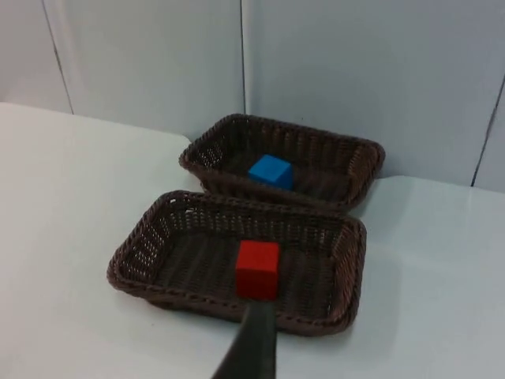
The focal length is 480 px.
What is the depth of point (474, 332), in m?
0.56
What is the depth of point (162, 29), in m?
0.83
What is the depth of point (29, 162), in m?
0.90
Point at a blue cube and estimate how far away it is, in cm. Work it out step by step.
Position in the image: (271, 170)
Endpoints: (254, 165), (292, 177)
Span in the image = √((292 − 254)² + (177 − 165)²) = 40 px
Physical span ≈ 6.2 cm
Depth = focal length × physical span ÷ span in the image = 480 × 6.2 ÷ 40 = 74.4 cm
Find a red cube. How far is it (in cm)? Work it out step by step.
Position in the image: (256, 268)
Endpoints: (236, 269), (276, 271)
Span in the image = √((276 − 236)² + (271 − 269)²) = 40 px
Physical span ≈ 4.8 cm
Depth = focal length × physical span ÷ span in the image = 480 × 4.8 ÷ 40 = 57.6 cm
